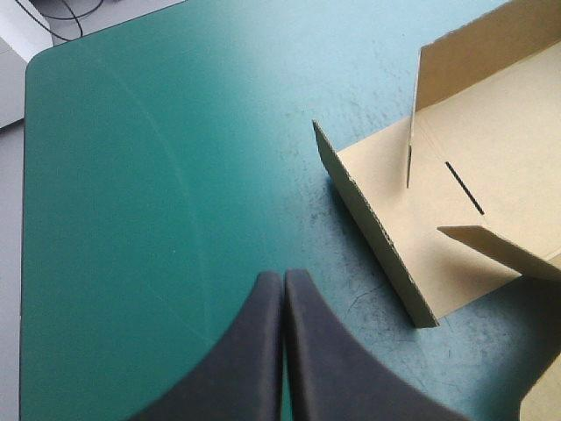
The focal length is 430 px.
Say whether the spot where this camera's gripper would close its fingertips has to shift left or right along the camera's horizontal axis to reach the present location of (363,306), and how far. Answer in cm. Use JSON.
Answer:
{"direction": "right", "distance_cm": 7.6}

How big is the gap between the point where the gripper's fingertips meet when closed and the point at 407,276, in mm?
243

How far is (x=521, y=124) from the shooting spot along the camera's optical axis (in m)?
0.438

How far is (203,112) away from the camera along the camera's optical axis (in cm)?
52.1

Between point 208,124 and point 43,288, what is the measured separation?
0.814ft

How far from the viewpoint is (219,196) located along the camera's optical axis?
0.467m

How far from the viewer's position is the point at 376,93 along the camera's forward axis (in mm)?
488

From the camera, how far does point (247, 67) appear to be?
1.771 feet

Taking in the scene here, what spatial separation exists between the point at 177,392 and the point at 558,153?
0.456 metres

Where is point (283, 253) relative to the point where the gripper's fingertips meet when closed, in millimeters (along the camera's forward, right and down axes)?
(307, 5, 33)

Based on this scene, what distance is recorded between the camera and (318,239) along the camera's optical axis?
427 mm

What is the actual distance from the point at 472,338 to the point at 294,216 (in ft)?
0.626

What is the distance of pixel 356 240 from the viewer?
0.419m

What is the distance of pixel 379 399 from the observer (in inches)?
2.44

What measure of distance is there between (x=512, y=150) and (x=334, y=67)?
0.695 ft

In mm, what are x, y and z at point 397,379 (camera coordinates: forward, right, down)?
(69, 19, 30)

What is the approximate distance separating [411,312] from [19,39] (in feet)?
5.113

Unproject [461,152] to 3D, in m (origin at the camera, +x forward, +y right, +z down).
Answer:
(0.437, 0.185, -0.037)

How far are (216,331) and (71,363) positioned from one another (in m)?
0.145

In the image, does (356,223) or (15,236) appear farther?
(15,236)

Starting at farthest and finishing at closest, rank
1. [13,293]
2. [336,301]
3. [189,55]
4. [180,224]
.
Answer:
[13,293] → [189,55] → [180,224] → [336,301]

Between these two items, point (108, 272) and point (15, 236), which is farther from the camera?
point (15, 236)

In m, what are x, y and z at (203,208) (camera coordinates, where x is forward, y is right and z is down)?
(0.465, -0.079, 0.021)

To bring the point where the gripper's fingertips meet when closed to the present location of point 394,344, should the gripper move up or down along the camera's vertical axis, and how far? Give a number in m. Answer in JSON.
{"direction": "down", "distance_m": 0.102}

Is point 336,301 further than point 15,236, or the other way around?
point 15,236

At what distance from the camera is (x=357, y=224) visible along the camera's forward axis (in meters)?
0.425

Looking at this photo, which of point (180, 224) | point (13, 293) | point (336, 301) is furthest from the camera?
point (13, 293)
